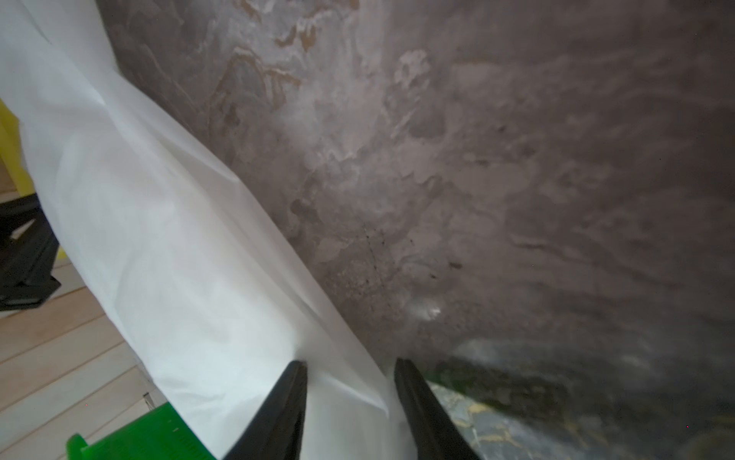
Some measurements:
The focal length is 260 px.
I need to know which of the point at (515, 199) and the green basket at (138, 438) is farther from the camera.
The green basket at (138, 438)
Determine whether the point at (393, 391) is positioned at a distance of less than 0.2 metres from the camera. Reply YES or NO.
YES
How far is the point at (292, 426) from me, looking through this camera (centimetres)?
7.4 centimetres
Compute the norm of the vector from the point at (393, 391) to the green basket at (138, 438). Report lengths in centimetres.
32.1 centimetres
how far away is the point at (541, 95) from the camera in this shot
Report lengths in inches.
2.1 inches
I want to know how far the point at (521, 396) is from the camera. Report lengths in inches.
3.0 inches
